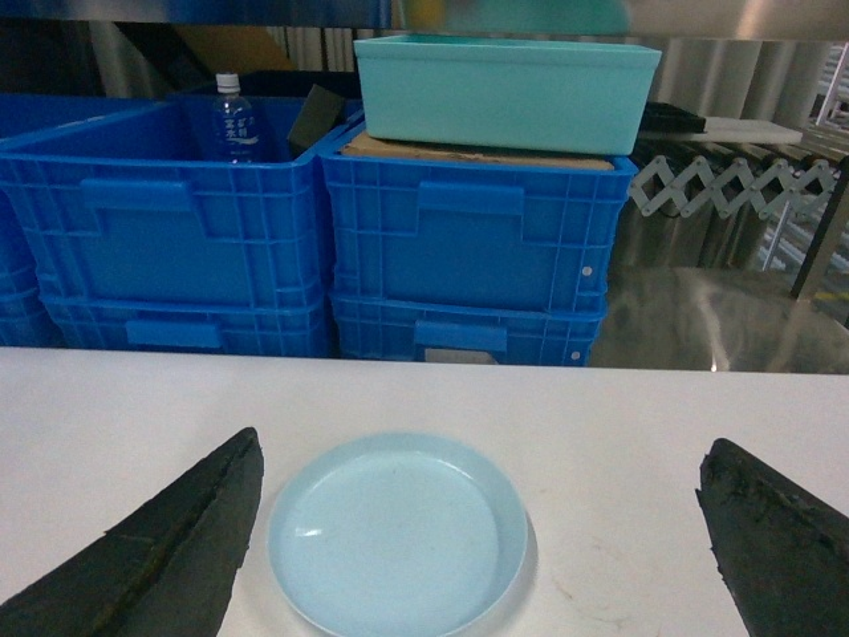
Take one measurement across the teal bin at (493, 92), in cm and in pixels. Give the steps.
Actual size: about 29.7 cm
Opposite edges: (361, 85), (646, 101)
Apparent size = sqrt((646 - 361)^2 + (101 - 85)^2) = 285 px
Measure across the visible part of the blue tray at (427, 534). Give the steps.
Actual size: about 18.7 cm
Opposite edges: (268, 534), (532, 534)
Apparent size = 532 - 268 = 264 px
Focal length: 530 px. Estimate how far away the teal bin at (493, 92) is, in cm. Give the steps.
Distance from the camera = focal length * actual size / apparent size = 530 * 29.7 / 285 = 55.2 cm
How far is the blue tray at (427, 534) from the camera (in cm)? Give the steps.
Distance from the camera = focal length * actual size / apparent size = 530 * 18.7 / 264 = 37.5 cm
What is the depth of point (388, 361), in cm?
58.3
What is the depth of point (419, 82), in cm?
55.7
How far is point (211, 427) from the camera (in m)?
0.484
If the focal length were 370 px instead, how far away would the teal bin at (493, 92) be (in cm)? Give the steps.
Distance from the camera = focal length * actual size / apparent size = 370 * 29.7 / 285 = 38.6 cm
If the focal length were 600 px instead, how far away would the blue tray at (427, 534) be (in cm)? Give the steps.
Distance from the camera = focal length * actual size / apparent size = 600 * 18.7 / 264 = 42.5 cm
